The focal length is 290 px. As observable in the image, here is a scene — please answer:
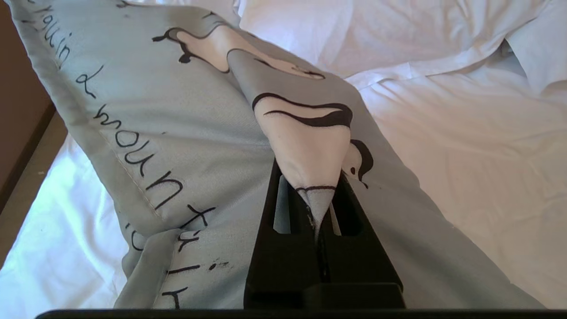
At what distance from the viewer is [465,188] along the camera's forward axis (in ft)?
1.634

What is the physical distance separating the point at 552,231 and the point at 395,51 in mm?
452

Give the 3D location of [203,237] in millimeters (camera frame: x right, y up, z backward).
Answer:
(-33, -31, -114)

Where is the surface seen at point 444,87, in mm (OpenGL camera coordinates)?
(376, 170, -660)

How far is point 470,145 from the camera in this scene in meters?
0.556

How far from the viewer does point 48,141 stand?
4.935 feet

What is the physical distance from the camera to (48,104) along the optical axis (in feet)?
5.207

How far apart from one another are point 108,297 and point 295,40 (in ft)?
1.933

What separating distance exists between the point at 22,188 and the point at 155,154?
167.4 cm

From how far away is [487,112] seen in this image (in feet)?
1.981

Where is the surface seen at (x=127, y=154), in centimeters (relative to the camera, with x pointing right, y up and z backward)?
(-7.5, 0.3, -13.6)

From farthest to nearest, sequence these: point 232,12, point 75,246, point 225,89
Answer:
point 232,12, point 75,246, point 225,89

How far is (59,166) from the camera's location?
2.009 feet

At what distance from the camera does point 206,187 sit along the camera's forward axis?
12.0cm

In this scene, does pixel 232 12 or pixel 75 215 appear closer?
pixel 75 215

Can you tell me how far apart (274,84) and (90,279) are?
1.627ft

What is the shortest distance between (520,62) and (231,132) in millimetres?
782

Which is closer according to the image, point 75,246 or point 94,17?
point 94,17

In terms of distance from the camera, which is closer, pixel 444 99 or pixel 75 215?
pixel 75 215

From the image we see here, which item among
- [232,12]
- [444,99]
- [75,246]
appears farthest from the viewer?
[232,12]

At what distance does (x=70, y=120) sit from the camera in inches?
6.19

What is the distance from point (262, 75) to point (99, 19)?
0.149 meters

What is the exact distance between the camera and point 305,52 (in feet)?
2.049
